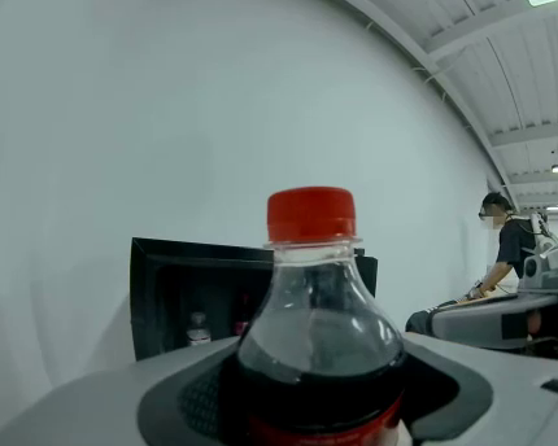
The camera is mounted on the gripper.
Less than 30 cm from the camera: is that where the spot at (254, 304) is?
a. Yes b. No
b
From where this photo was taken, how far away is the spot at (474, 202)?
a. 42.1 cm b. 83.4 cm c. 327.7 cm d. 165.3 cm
d
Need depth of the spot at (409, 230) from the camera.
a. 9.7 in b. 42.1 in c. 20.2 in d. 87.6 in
b
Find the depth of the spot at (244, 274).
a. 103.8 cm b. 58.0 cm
b
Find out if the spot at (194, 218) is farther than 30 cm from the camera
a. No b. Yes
b
